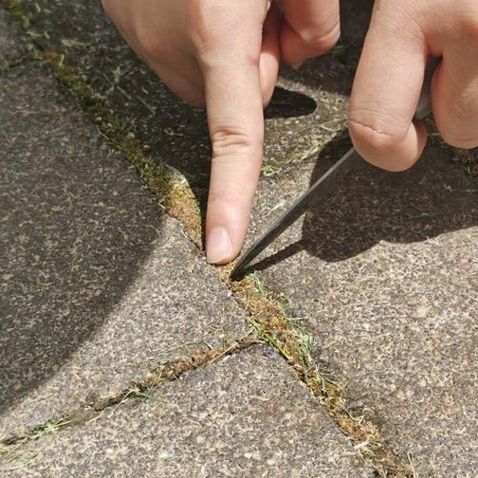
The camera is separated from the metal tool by 0.393 metres.
